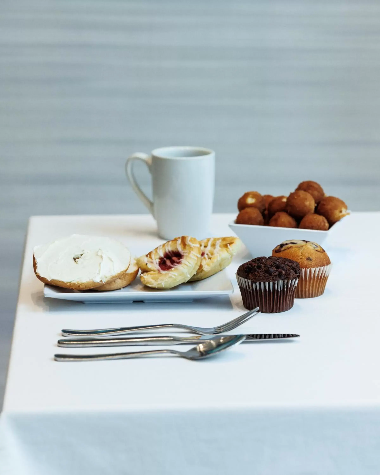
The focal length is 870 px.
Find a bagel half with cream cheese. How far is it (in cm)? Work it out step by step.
Position in the image: (80, 261)
Opposite edges: (33, 264), (130, 259)
Span in pixels = √((130 - 33)² + (264 - 259)²) = 97 px
Actual span ≈ 9.6 cm
Distance from the camera = focal length · actual span / span in pixels = 870 · 9.6 / 97 = 86.1 cm
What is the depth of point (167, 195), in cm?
110.4
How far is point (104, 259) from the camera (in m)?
0.859
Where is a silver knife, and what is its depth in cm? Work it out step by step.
Position in the image: (163, 340)
Opposite edges: (59, 342), (298, 335)
Span in pixels = √((298 - 59)² + (342 - 335)²) = 239 px
Actual span ≈ 20.9 cm
Distance from the camera = focal length · actual span / span in pixels = 870 · 20.9 / 239 = 76.1 cm
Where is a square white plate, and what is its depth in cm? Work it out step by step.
Position in the image: (147, 293)
Opposite edges: (45, 296), (232, 287)
Span in pixels = √((232 - 45)² + (296 - 287)²) = 187 px
Actual span ≈ 18.0 cm
Distance from the camera = focal length · actual span / span in pixels = 870 · 18.0 / 187 = 83.7 cm
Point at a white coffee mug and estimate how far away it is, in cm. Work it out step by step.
Position in the image: (178, 188)
Opposite edges: (164, 147), (194, 237)
Span in pixels = √((194 - 164)² + (237 - 147)²) = 95 px
Actual span ≈ 12.1 cm
Distance from the camera = focal length · actual span / span in pixels = 870 · 12.1 / 95 = 110.8 cm
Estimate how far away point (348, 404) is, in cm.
68.2
